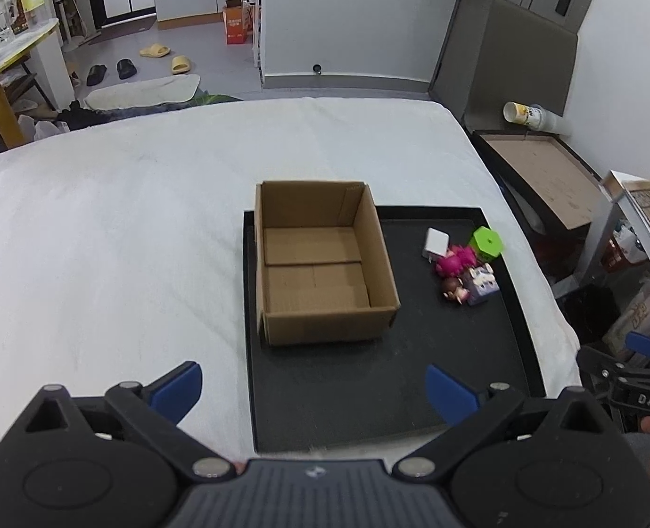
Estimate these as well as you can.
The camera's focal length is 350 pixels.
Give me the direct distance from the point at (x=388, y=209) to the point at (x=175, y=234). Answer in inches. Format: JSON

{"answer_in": 13.4}

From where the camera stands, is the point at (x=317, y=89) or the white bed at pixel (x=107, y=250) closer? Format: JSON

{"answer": "white bed at pixel (x=107, y=250)"}

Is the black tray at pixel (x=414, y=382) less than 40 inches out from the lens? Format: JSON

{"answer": true}

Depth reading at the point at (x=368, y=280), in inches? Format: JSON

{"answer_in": 19.0}

